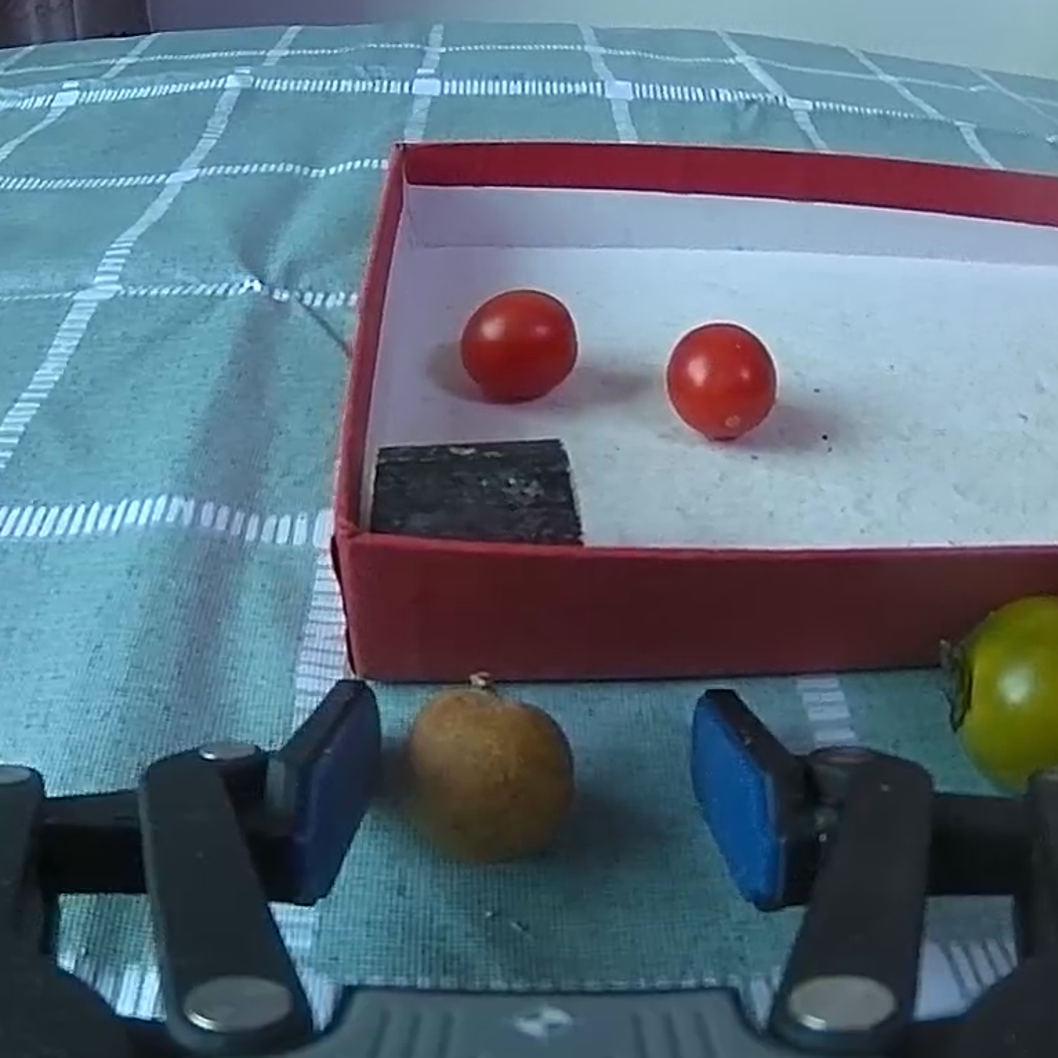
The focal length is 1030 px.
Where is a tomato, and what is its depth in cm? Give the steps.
Position in the image: (520, 341)
Endpoints: (460, 345), (576, 345)
Span in the image = 576 - 460 = 116 px
True span ~ 2.8 cm
Depth = focal length * true span / span in the image = 1030 * 2.8 / 116 = 24.9 cm
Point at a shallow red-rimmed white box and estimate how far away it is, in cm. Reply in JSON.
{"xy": [950, 453], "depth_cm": 24.6}
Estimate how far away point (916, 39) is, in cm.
105.7
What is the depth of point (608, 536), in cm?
21.4
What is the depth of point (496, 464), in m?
0.176
